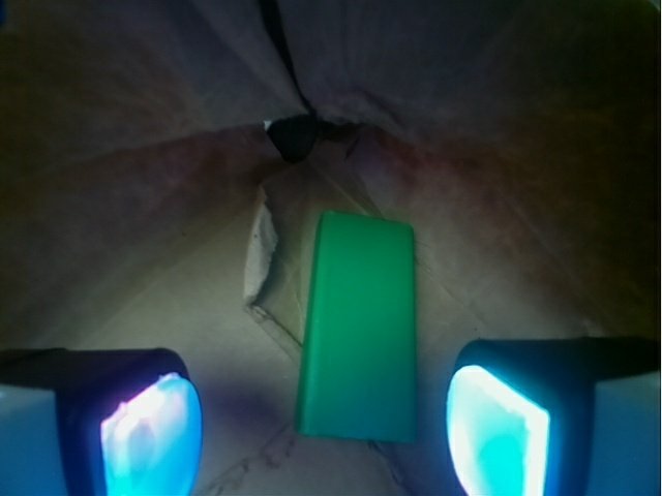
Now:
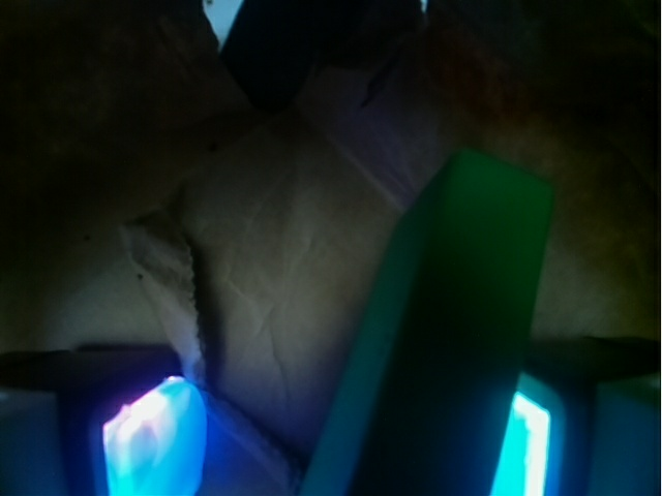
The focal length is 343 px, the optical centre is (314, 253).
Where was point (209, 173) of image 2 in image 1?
[257, 197]
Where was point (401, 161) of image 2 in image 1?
[368, 190]
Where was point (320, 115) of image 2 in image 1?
[321, 164]
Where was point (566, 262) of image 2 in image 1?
[469, 249]
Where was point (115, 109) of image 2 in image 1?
[205, 160]
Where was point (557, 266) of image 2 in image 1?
[463, 251]
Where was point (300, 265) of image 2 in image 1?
[309, 249]
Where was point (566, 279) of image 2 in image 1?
[470, 259]
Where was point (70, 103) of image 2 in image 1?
[181, 157]
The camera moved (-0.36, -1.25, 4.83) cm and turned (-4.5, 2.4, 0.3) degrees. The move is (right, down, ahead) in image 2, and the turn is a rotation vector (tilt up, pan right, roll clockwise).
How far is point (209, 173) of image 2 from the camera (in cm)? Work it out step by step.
Match in image 1: (257, 197)
Lens distortion: small
With the camera's turn undone = (257, 197) rotated by (4.5, -2.4, -0.3) degrees = (241, 169)
Parallax in x = 241 - 209 = 32 px
Pixels from centre = 241 - 314 = -73 px
Depth = (focal length * move right - pixels from centre * move ahead) / parallax = (343 * (-0.36) - (-73) * 4.83) / 32 = (-123.48 - (-352.59)) / 32 = 229.11 / 32 = 7.2 cm
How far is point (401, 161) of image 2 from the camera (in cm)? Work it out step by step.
Match in image 1: (368, 190)
Lens distortion: small
With the camera's turn undone = (368, 190) rotated by (4.5, -2.4, -0.3) degrees = (354, 162)
Parallax in x = 354 - 401 = -47 px
Pixels from centre = 354 - 314 = 40 px
Depth = (focal length * move right - pixels from centre * move ahead) / parallax = (343 * (-0.36) - 40 * 4.83) / (-47) = (-123.48 - 193.2) / (-47) = -316.68 / (-47) = 6.7 cm
